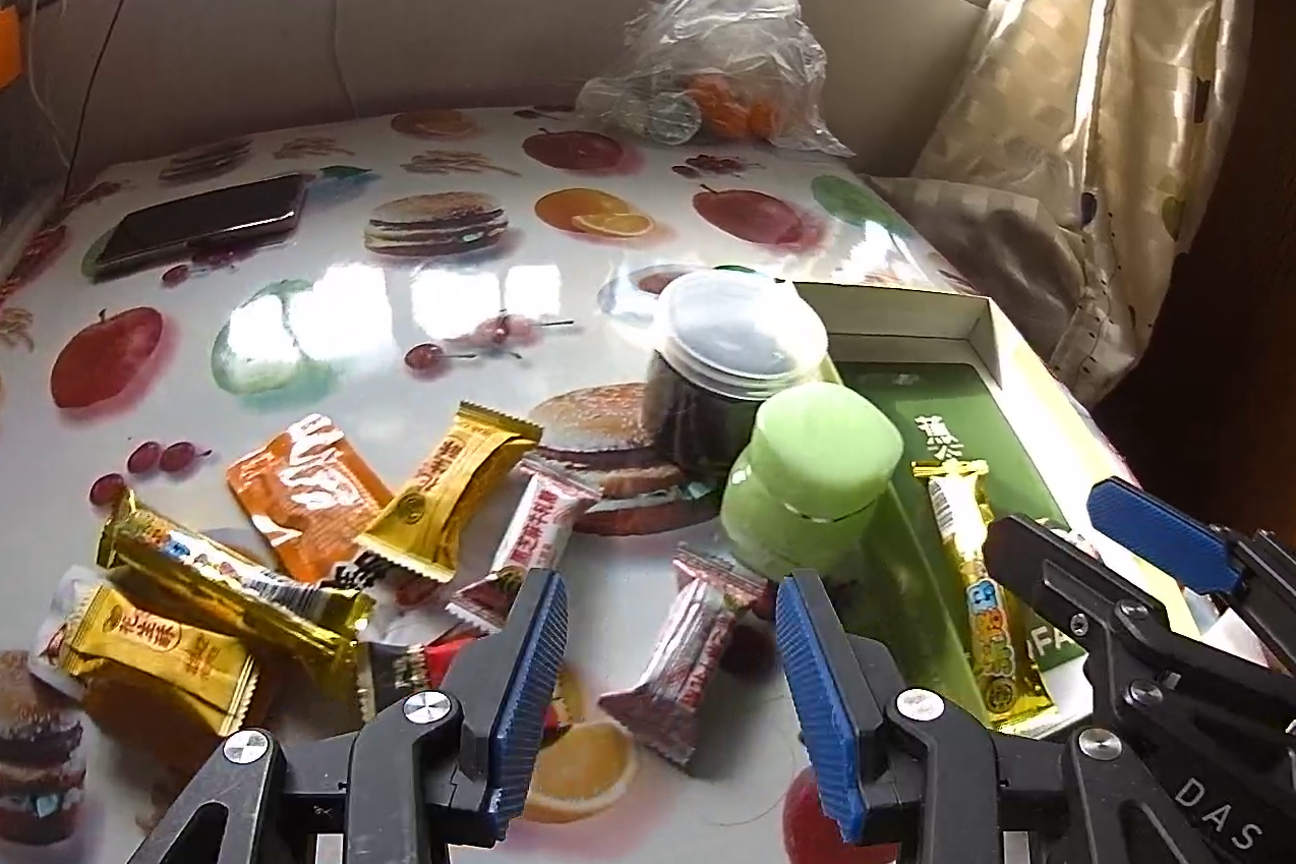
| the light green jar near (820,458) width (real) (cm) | 4.9 |
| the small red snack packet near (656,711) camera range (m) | 0.183 |
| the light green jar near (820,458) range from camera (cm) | 19.8 |
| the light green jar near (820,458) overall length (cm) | 7.4 |
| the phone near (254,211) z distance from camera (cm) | 33.6 |
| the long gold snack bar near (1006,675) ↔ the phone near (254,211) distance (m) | 0.489 |
